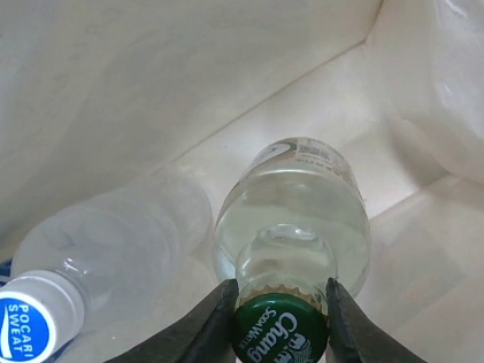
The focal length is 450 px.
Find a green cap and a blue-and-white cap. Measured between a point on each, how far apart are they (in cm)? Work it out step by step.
Green cap: at (279, 337), depth ≈ 9.5 cm
Blue-and-white cap: at (31, 316), depth ≈ 15.6 cm
Offset across the image ≈ 8.9 cm
Depth offset = 15.6 − 9.5 = 6.1 cm
Distance = √(offset across the image² + depth offset²) = √(8.9² + 6.1²) = 10.8 cm
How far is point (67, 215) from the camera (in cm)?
20.6
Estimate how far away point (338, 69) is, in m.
0.329
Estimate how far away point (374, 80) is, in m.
0.330
